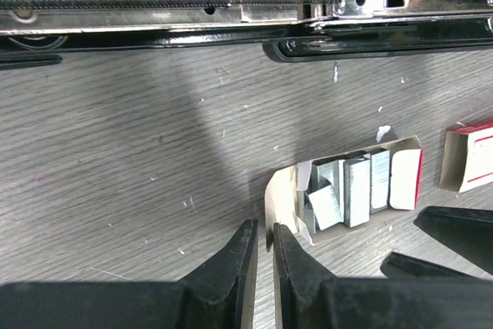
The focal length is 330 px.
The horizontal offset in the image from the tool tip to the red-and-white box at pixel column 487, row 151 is 0.134 m right.
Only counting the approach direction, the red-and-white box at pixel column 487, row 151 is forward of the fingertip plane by 0.062 m.
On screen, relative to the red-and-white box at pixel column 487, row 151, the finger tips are lower.
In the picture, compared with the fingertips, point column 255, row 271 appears lower.
